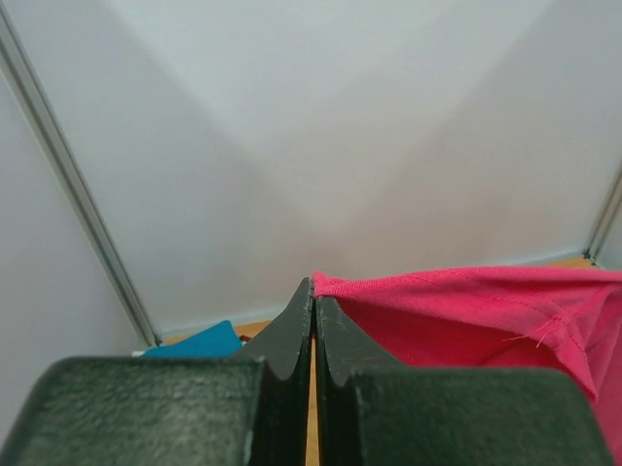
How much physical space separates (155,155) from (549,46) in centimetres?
76.6

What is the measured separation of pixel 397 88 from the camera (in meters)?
0.702

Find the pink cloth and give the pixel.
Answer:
[466,311]

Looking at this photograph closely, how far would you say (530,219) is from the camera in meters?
0.940

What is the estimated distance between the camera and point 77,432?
0.096 feet

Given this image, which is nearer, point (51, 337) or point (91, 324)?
point (51, 337)

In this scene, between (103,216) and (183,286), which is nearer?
(103,216)

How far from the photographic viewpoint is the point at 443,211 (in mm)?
877

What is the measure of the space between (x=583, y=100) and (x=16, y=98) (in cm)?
103.9

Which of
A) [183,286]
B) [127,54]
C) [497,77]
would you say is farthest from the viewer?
[183,286]

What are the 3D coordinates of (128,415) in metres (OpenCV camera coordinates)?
(-0.015, 0.015, 0.030)

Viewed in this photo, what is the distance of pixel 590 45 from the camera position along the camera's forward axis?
0.720 meters

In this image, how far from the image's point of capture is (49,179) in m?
0.618

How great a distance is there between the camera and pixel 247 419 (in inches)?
1.19

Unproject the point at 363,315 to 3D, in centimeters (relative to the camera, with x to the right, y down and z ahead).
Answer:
(2.0, 3.1, 14.2)

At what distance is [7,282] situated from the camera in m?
0.481

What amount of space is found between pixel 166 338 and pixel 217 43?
2.195ft

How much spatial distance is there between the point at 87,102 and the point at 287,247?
46.2 centimetres
